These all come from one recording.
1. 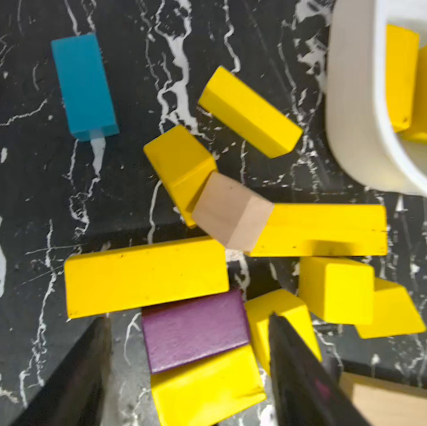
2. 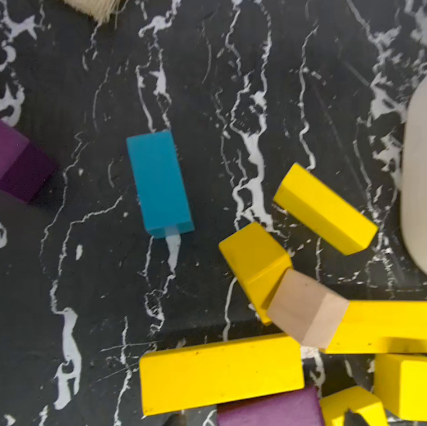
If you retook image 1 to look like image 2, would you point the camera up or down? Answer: up
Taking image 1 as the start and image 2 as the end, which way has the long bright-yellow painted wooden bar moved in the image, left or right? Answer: right
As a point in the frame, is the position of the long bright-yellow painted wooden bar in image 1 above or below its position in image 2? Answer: above
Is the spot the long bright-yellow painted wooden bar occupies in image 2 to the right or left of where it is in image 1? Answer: right
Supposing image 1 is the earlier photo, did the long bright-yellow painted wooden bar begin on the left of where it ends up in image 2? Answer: yes
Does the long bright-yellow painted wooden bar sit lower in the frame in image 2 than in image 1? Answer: yes
